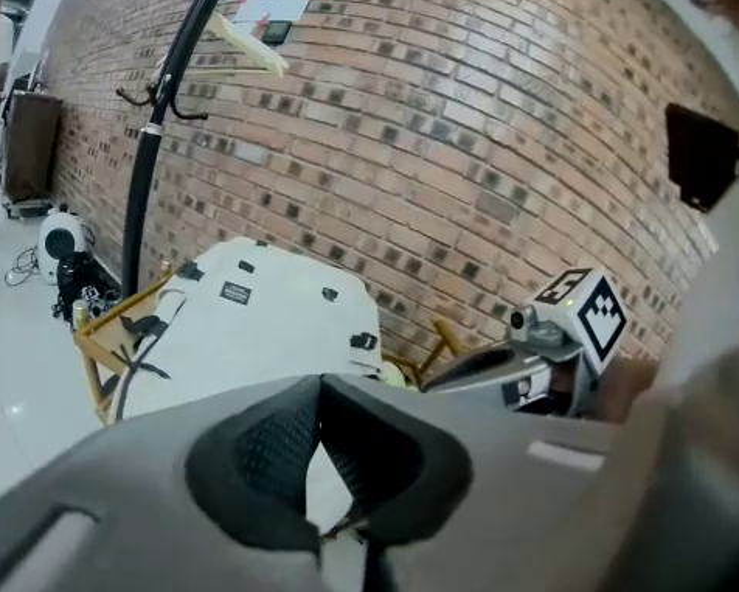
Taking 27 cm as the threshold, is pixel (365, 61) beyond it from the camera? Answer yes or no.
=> Yes.
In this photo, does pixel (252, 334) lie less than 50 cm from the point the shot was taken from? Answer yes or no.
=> Yes.
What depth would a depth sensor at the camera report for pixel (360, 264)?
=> Around 67.0 cm.
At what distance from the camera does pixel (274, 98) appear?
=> Around 51.8 cm.
